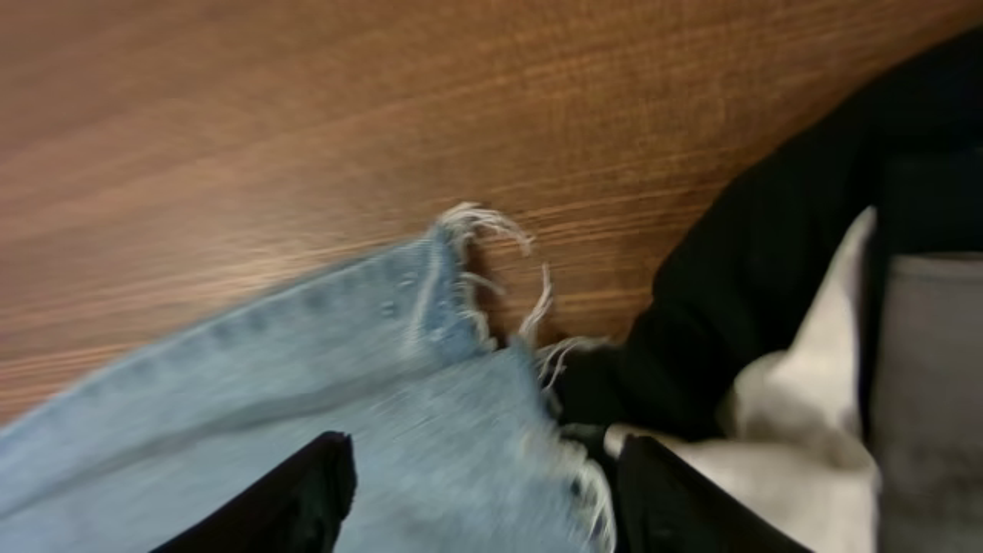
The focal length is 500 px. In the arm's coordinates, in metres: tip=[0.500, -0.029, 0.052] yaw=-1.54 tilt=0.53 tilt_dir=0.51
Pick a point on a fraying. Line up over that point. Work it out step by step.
Fraying: pixel (555, 352)
Where the gripper would land: (534, 399)
Offset right in the picture ≈ 0.005 m
Offset up in the picture ≈ 0.013 m
Picture right, in the arm's axes = (cos(yaw), sin(yaw)) = (cos(-1.54), sin(-1.54)) = (0.031, -1.000)
Picture up, in the arm's axes = (-sin(yaw), cos(yaw)) = (1.000, 0.031)
Move = offset right × picture right + offset up × picture up = 0.005 × (0.031, -1.000) + 0.013 × (1.000, 0.031) = (0.013, -0.005) m
Goal = tip + move = (0.500, -0.029) + (0.013, -0.005) = (0.513, -0.034) m
Distance to move = √(0.013² + (-0.005)²) = 0.014 m
Lined up before moving (within 0.02 m)? 0.014 < 0.02, so yes
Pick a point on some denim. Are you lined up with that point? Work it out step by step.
Denim: pixel (357, 354)
Where the gripper would land: (534, 399)
Offset right in the picture ≈ -0.063 m
Offset up in the picture ≈ 0.010 m
Picture right, in the arm's axes = (cos(yaw), sin(yaw)) = (cos(-1.54), sin(-1.54)) = (0.031, -1.000)
Picture up, in the arm's axes = (-sin(yaw), cos(yaw)) = (1.000, 0.031)
Move = offset right × picture right + offset up × picture up = -0.063 × (0.031, -1.000) + 0.010 × (1.000, 0.031) = (0.008, 0.063) m
Goal = tip + move = (0.500, -0.029) + (0.008, 0.063) = (0.508, 0.034) m
Distance to move = √(0.008² + 0.063²) = 0.064 m
Lined up (within 0.02 m)? 0.064 ≥ 0.02, so no
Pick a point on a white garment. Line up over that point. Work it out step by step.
White garment: pixel (793, 466)
Where the gripper would land: (534, 399)
Offset right in the picture ≈ 0.058 m
Offset up in the picture ≈ -0.003 m
Picture right, in the arm's axes = (cos(yaw), sin(yaw)) = (cos(-1.54), sin(-1.54)) = (0.031, -1.000)
Picture up, in the arm's axes = (-sin(yaw), cos(yaw)) = (1.000, 0.031)
Move = offset right × picture right + offset up × picture up = 0.058 × (0.031, -1.000) + (-0.003) × (1.000, 0.031) = (-0.001, -0.058) m
Goal = tip + move = (0.500, -0.029) + (-0.001, -0.058) = (0.499, -0.087) m
Distance to move = √((-0.001)² + (-0.058)²) = 0.058 m
Lined up before moving (within 0.02 m)? 0.058 ≥ 0.02, so no
